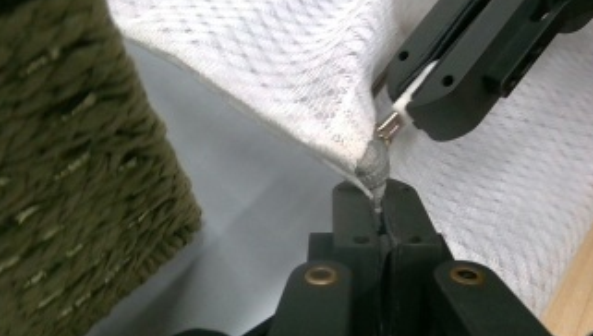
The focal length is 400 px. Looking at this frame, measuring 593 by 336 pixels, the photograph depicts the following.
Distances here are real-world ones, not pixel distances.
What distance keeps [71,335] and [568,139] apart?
19.9 centimetres

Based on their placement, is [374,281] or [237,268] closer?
[374,281]

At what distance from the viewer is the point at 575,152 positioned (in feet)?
0.543

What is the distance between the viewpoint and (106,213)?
0.096 meters

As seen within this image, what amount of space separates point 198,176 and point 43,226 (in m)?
0.071

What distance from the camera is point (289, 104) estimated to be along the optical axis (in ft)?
0.306

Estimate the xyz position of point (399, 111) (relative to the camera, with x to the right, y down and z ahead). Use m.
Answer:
(0.024, -0.013, 0.090)

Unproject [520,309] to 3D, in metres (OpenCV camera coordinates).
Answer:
(0.034, 0.022, 0.057)

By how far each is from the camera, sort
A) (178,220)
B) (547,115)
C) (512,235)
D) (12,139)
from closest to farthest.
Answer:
(12,139) → (178,220) → (512,235) → (547,115)

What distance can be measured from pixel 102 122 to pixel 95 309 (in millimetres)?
65

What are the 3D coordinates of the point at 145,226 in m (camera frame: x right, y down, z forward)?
(-0.040, 0.016, 0.109)

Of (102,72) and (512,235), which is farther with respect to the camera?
(512,235)

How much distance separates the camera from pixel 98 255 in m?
0.102

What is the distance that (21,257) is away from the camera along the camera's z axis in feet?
0.277

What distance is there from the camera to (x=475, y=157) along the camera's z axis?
162 millimetres

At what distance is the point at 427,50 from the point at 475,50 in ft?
0.052

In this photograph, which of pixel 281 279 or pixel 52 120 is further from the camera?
pixel 281 279

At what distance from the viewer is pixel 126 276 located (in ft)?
0.384

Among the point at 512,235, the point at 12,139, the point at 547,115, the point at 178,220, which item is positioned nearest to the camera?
the point at 12,139

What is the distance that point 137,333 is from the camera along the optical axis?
0.123 m

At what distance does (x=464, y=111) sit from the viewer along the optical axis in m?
0.100

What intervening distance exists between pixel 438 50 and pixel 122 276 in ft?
0.353

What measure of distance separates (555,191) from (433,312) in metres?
0.121
